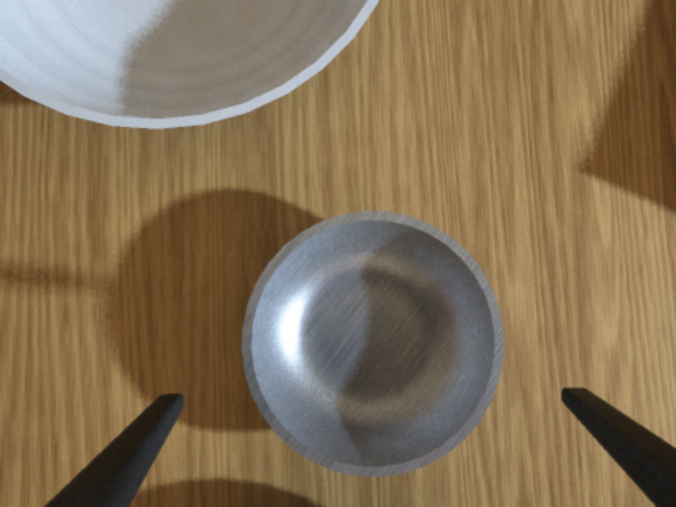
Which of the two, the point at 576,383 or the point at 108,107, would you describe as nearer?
the point at 108,107

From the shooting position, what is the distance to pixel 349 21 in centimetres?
16.3

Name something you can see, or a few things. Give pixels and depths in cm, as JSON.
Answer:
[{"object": "bowl", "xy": [372, 343], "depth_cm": 18.1}]

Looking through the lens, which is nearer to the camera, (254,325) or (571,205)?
(254,325)

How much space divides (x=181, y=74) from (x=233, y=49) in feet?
0.067

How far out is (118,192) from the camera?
18.5cm

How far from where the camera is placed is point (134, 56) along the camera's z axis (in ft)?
0.601

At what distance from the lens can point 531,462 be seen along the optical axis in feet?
0.605

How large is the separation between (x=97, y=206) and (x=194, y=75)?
5.7 cm

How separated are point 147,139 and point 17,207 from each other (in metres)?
0.050

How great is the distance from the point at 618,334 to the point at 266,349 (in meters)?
0.126

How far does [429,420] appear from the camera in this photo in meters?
0.172

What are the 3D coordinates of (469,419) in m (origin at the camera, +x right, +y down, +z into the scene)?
(0.041, 0.052, 0.163)

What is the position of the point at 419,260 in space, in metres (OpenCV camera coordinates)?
(0.028, 0.002, 0.178)

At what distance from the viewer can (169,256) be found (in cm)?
18.4

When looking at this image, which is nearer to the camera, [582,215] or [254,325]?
[254,325]

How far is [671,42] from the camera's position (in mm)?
199

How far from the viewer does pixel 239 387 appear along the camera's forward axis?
182 millimetres
